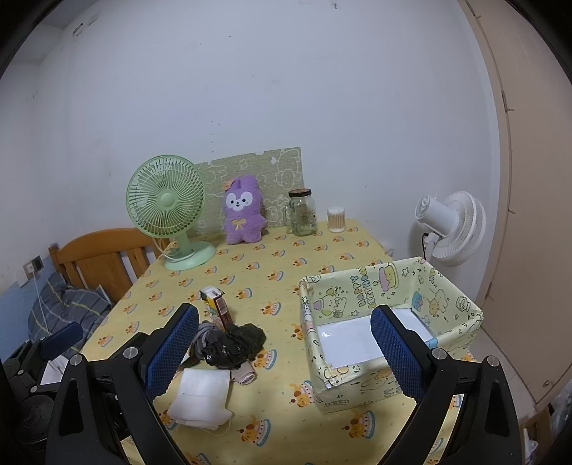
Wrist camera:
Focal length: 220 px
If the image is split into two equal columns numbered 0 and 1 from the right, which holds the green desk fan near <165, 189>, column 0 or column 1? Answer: column 1
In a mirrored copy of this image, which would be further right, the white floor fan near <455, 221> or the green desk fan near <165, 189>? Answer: the green desk fan
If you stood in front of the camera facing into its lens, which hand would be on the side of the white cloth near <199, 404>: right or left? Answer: right
